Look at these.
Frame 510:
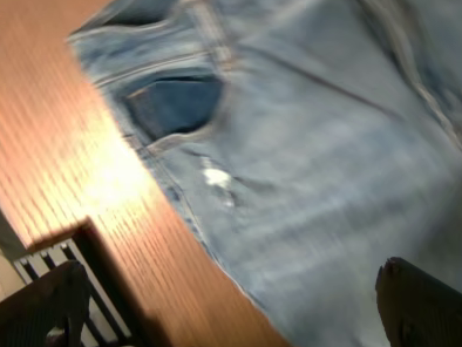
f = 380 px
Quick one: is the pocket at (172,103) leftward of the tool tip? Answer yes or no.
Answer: Yes
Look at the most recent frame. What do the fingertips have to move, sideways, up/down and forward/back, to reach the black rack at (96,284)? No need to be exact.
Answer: Left 115 millimeters / down 173 millimeters / forward 163 millimeters
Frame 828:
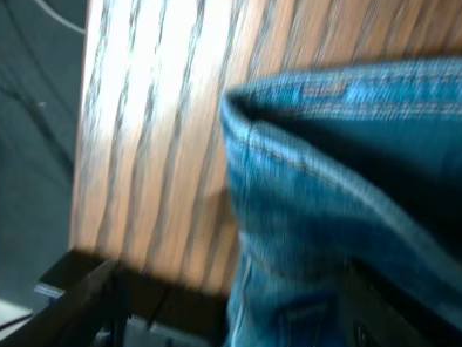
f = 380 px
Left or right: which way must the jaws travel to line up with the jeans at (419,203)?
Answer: Right
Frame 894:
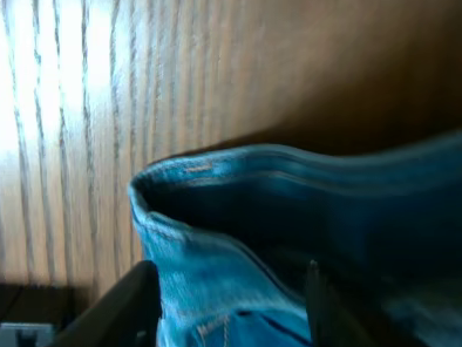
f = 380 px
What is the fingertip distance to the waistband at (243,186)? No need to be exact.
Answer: About 37 millimeters
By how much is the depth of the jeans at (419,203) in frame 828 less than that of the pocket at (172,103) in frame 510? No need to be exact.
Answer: 186 millimeters
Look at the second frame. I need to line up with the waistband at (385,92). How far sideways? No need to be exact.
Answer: Right 39 millimeters
